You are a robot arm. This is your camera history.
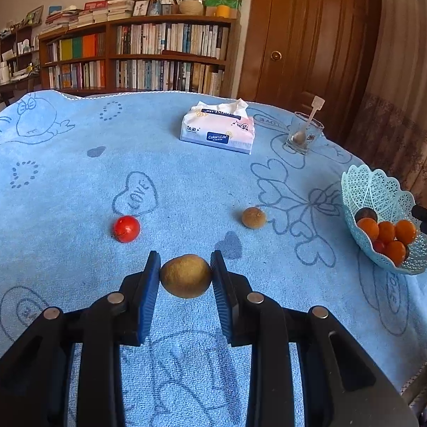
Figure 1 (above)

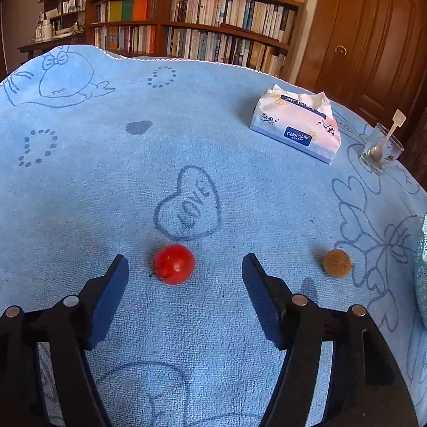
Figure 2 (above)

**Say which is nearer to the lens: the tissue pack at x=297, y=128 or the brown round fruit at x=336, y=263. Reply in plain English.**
The brown round fruit, it seems.

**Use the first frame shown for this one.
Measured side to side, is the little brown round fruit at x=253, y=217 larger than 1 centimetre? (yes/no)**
Yes

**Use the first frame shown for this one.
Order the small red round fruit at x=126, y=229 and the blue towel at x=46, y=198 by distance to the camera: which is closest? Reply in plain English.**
The small red round fruit is closer.

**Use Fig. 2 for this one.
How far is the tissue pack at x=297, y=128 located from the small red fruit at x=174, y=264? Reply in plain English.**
Estimated: 23.0 centimetres.

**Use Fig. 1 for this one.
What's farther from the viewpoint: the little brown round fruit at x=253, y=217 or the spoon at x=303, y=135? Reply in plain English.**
The spoon, I'd say.

